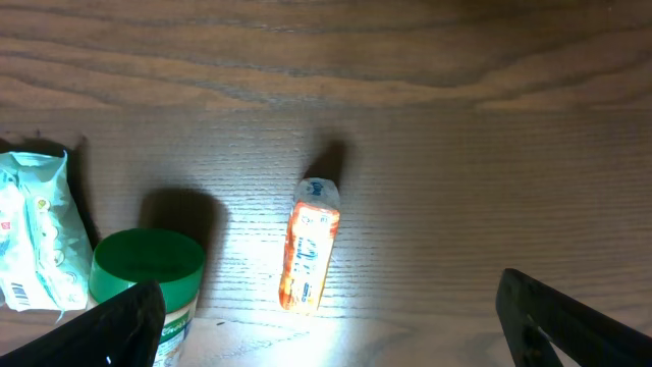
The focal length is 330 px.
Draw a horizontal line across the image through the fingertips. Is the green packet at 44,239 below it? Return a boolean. false
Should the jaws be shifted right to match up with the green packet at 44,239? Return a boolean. false
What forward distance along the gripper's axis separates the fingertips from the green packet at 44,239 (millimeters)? approx. 110 millimeters
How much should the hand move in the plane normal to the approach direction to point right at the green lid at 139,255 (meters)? 0.117 meters to the left and 0.057 meters down
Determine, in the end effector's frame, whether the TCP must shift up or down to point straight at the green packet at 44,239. down
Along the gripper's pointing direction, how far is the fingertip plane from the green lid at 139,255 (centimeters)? approx. 9.7 centimeters
